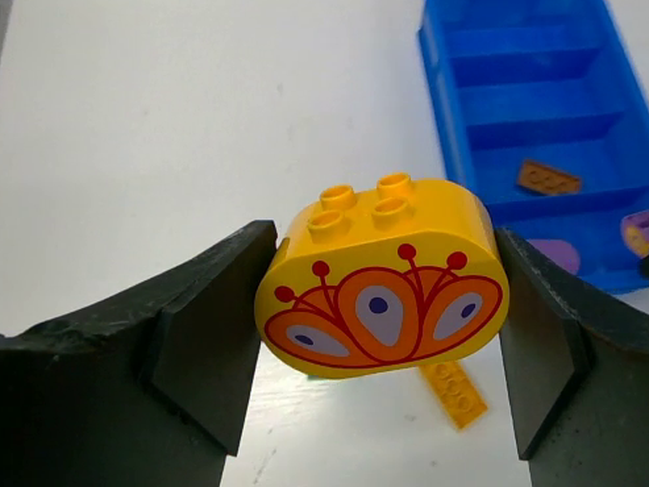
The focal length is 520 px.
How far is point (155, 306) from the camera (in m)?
0.085
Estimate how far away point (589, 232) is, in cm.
52.4
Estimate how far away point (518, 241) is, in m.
0.129
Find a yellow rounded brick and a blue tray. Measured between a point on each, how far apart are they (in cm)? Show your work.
Yellow rounded brick: at (383, 279), depth ≈ 12.1 cm
Blue tray: at (529, 75), depth ≈ 58.4 cm
Difference across the image ≈ 20.4 cm
Depth difference = 58.4 - 12.1 = 46.3 cm
Distance = √(difference across the image² + depth difference²) = √(20.4² + 46.3²) = 50.6 cm
